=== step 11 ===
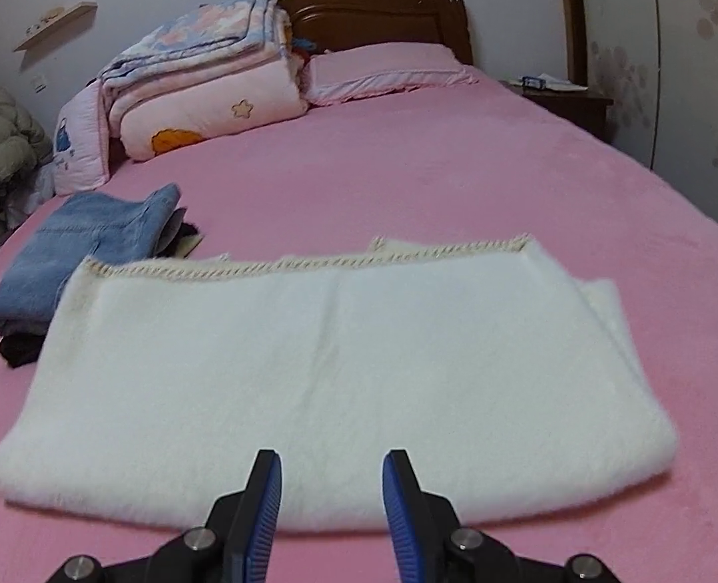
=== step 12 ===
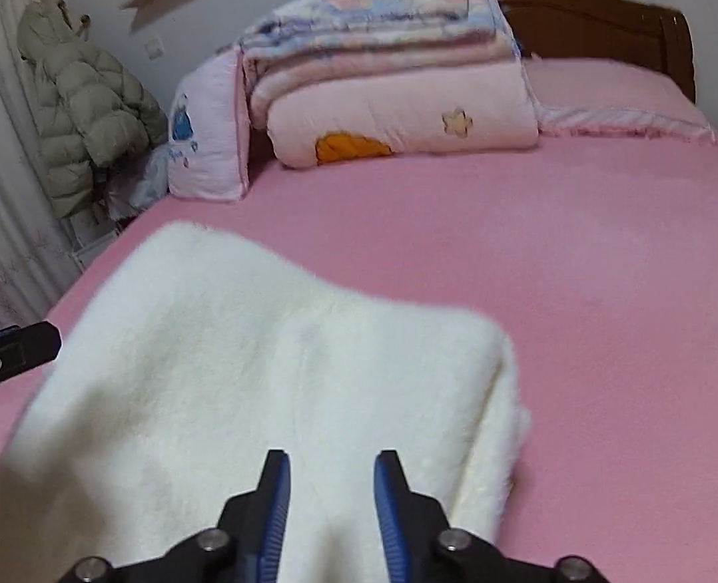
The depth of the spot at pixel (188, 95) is 89.7 cm.
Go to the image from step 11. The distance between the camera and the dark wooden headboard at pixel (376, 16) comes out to 146.9 cm.
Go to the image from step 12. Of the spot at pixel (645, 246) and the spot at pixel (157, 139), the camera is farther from the spot at pixel (157, 139).
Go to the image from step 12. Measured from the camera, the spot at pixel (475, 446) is 19.7 cm away.
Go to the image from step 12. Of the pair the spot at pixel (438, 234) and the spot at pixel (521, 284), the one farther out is the spot at pixel (438, 234).
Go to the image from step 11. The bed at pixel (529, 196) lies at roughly 57.1 cm from the camera.
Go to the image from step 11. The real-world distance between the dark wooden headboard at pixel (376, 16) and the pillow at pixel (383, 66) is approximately 35.9 cm.
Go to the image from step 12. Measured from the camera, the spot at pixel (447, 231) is 59.2 cm away.
